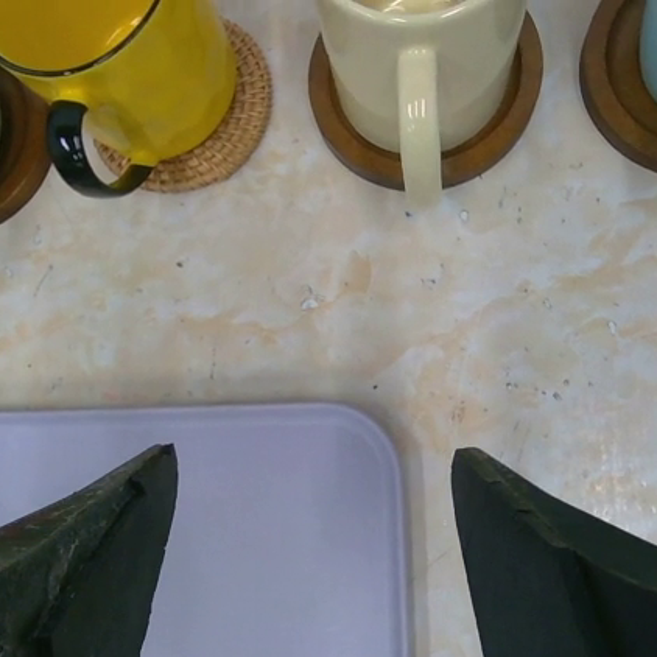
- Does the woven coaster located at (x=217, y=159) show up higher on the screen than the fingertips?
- Yes.
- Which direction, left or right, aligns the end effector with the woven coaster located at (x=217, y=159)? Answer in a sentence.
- The woven coaster located at (x=217, y=159) is positioned to the gripper's left.
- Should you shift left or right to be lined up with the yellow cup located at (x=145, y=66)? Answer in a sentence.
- For alignment with the yellow cup located at (x=145, y=66), the direction of travel is left.
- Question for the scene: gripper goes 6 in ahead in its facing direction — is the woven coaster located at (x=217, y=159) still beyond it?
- yes
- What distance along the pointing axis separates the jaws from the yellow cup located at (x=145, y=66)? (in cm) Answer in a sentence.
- The approach depth from the fingertips to the yellow cup located at (x=145, y=66) is about 16.3 cm.
